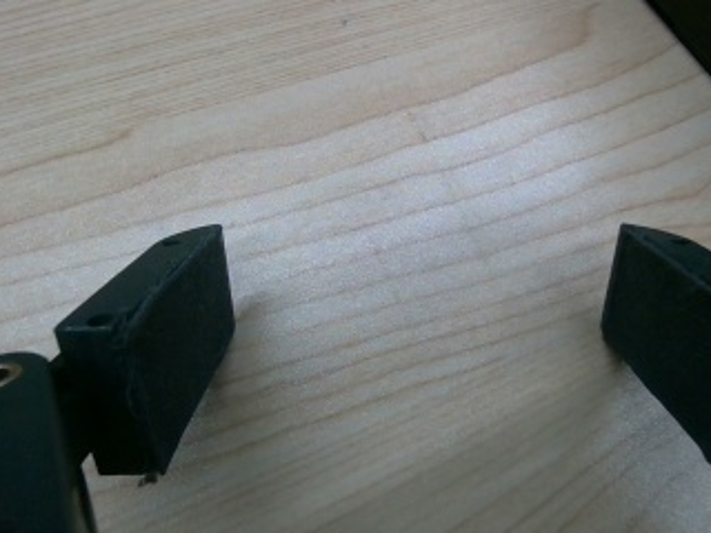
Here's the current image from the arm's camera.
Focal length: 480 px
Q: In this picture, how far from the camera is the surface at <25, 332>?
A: Around 4.1 in
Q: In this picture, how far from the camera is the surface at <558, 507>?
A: Around 3.3 in
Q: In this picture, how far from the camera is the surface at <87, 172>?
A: Around 4.8 in
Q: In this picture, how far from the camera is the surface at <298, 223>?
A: Around 4.4 in
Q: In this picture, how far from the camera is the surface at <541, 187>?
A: Around 4.5 in
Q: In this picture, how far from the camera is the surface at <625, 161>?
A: Around 4.5 in
